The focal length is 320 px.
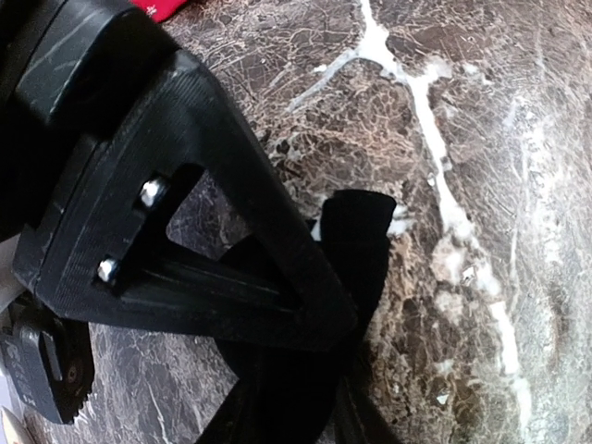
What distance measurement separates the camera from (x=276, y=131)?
0.124 metres

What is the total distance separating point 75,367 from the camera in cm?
9.5

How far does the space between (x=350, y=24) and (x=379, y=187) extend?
7.1cm

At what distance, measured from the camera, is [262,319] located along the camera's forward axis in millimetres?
77

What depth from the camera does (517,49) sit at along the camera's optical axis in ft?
0.263

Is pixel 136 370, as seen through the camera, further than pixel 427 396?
Yes

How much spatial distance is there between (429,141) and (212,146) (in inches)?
2.89

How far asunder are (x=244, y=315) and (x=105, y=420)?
19.5 cm

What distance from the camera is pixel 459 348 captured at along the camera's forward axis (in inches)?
3.31

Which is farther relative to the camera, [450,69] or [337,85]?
[337,85]

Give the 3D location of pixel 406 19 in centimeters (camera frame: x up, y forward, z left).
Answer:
(8.0, 10.1, -4.6)

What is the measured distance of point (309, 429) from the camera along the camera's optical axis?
97 millimetres

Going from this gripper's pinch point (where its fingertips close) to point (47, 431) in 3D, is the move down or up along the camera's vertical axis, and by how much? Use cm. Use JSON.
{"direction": "down", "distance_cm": 19.2}

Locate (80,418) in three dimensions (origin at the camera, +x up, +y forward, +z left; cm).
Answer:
(-16.5, 19.3, 17.5)

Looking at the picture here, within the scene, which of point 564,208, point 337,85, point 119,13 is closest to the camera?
point 119,13

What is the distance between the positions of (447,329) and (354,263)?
0.038 meters

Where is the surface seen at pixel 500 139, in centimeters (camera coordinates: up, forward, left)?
(2.7, 8.4, -6.8)

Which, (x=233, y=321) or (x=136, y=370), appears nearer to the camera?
(x=233, y=321)

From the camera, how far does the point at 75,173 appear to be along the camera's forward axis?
2.02 inches

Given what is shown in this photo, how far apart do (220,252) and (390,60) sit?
0.102m

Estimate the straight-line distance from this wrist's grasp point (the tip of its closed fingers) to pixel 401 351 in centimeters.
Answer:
3.7

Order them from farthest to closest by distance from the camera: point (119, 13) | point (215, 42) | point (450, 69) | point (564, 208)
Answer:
point (215, 42)
point (450, 69)
point (564, 208)
point (119, 13)

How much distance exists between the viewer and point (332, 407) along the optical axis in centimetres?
9.5

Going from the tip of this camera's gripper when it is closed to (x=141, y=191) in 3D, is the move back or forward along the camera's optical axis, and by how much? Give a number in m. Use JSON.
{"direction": "back", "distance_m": 0.037}

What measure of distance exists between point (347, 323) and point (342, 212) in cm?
3.8

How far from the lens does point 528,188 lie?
7.8 cm

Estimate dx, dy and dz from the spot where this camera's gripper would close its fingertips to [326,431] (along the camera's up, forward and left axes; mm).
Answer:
(-23, 8, -12)
